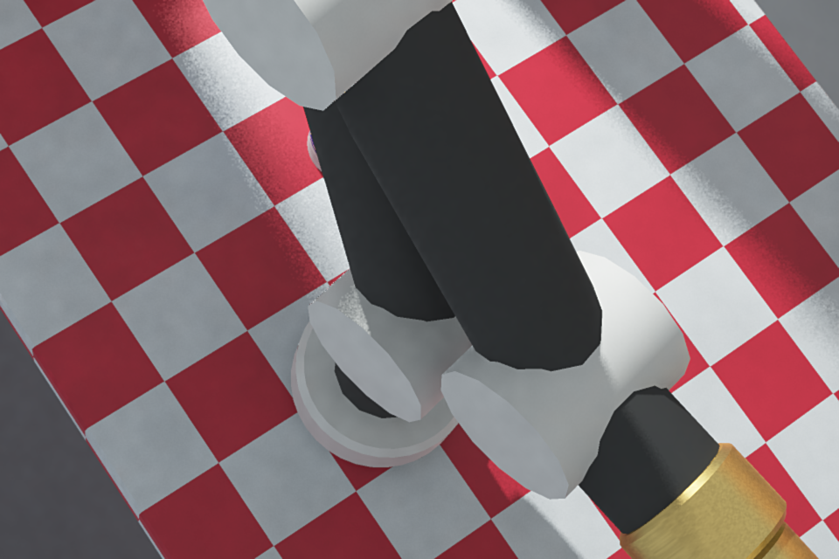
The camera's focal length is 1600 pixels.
Seen from the camera, the spot at <413, 255> lies further off than the spot at <316, 93> by about 4 in.
From the lens, the spot at <683, 153> is about 39 in away.
A string stretched from the spot at <413, 255> to the spot at <362, 314> would measure 2 in.
The camera is separated from the spot at <315, 365> by 35 in.
In this photo, of the spot at <339, 260> and the spot at <362, 314>, the one closer to the camera is the spot at <362, 314>.
In this image, the depth of the spot at <437, 424> is roughly 35 in.
From the spot at <316, 93> to the spot at <315, 365> it is 12 in.
